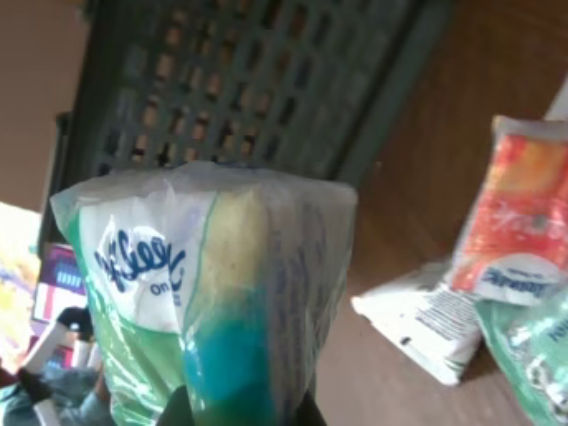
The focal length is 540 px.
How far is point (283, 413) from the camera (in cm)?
7.4
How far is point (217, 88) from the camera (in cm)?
45.9
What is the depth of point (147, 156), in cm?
48.2
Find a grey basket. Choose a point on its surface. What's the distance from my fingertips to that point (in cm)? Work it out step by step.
Where the fingertips would meet: at (235, 416), depth ≈ 9.5 cm
Grey basket: at (268, 25), depth ≈ 43.8 cm
Ahead = object depth - fingertip depth = 43.8 - 9.5 = 34.3 cm
Right of the fingertips ≈ 2.6 cm
Down from the fingertips ≈ -19.4 cm
Total distance = √(ahead² + right² + down²) = √(34.3² + 2.6² + (-19.4)²) = 39.5 cm
